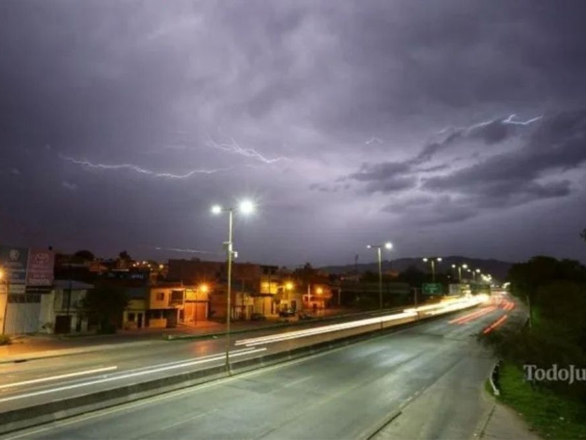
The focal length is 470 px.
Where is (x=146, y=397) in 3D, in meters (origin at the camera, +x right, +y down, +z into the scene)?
(-5.80, 7.02, 18.36)

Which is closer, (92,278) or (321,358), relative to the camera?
(321,358)

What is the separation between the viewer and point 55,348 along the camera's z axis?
33.3 m

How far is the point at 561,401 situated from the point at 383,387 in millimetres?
7709

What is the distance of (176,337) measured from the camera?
41474 mm

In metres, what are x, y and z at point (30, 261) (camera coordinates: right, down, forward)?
(-23.22, 3.70, 40.40)

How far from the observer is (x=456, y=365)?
3155 centimetres

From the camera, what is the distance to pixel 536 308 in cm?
7262

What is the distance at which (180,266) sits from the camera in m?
79.0

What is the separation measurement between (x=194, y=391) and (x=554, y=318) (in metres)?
43.4

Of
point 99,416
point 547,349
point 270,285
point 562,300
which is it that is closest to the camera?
point 99,416

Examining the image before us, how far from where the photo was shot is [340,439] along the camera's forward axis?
576 inches

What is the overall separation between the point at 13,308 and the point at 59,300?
407cm

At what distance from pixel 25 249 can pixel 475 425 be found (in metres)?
38.2

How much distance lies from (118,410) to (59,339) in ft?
84.4

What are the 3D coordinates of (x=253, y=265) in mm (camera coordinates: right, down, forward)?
(-6696, 7684, 78755)

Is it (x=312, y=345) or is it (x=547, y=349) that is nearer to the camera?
(x=547, y=349)

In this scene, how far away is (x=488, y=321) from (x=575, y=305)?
21.3 m

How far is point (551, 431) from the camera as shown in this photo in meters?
16.6

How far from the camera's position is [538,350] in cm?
2223

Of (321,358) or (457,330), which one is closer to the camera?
(321,358)

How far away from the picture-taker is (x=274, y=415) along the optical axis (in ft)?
55.4

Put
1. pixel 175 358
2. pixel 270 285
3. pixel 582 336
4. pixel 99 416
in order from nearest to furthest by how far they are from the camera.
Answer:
pixel 99 416 → pixel 175 358 → pixel 582 336 → pixel 270 285
